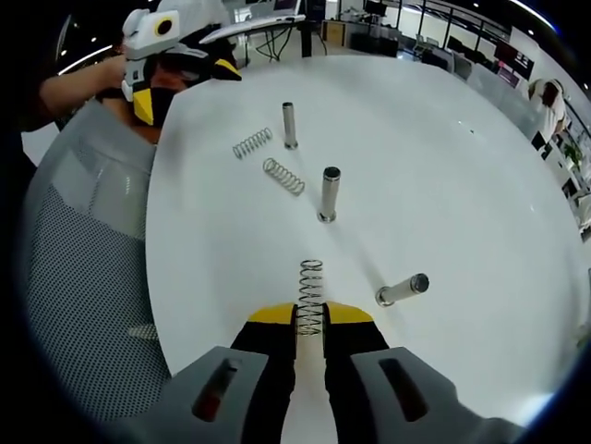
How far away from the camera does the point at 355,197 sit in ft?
0.616

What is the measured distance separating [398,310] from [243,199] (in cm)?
17.5

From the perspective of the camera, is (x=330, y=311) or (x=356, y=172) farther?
(x=356, y=172)

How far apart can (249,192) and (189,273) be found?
100 millimetres

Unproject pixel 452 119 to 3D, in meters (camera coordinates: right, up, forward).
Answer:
(0.323, 0.217, 0.295)

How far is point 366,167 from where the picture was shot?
208mm

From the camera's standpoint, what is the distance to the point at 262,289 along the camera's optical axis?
145mm

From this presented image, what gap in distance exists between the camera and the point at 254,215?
179mm

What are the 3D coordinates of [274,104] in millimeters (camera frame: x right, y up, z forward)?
(-51, 196, 290)

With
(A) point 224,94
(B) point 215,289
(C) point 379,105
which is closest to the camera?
(B) point 215,289

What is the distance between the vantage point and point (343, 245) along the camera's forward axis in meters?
0.163

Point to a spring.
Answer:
(311,289)

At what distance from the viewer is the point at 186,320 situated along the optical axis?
0.129 metres

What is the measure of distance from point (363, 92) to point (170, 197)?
379 mm

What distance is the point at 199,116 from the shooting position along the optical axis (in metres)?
0.292

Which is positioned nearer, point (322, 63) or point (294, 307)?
point (294, 307)

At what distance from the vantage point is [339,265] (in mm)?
155

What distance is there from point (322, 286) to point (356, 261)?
3.5 cm

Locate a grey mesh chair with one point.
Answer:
[84,232]
